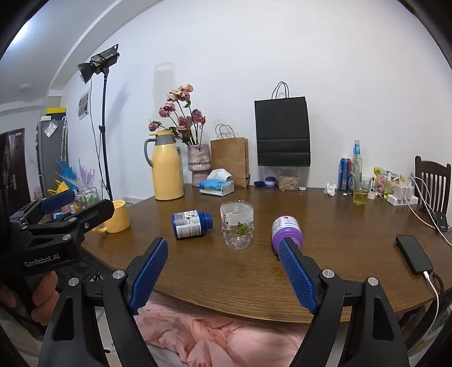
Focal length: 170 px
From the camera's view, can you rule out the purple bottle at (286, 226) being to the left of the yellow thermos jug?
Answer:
Yes
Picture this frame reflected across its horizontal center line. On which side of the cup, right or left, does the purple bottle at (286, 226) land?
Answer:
Right
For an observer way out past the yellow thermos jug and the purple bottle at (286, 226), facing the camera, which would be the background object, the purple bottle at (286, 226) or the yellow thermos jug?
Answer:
The purple bottle
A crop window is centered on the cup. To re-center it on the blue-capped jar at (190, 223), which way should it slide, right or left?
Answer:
Right
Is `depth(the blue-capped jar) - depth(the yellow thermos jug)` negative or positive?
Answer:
Negative
